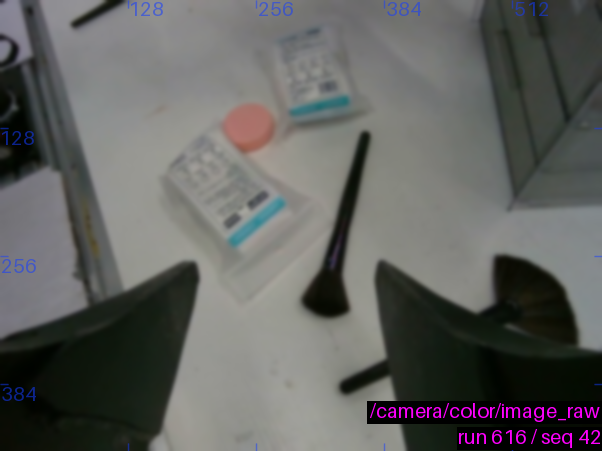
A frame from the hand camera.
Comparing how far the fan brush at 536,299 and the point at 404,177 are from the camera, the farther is the point at 404,177.
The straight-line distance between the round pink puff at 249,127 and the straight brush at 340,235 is 160 millimeters.
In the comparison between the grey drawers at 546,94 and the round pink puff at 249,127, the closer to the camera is the grey drawers.
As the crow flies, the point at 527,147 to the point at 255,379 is 291 millimeters.
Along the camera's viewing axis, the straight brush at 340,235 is 333 millimeters out.
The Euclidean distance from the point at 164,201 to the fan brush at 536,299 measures 358 millimeters.
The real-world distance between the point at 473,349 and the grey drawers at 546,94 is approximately 269 millimeters.
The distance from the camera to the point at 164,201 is 395 millimeters.
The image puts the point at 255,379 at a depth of 302 millimeters.
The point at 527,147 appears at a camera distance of 295 millimeters.
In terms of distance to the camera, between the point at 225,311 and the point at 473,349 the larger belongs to the point at 225,311.
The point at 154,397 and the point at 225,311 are 225 millimeters apart.
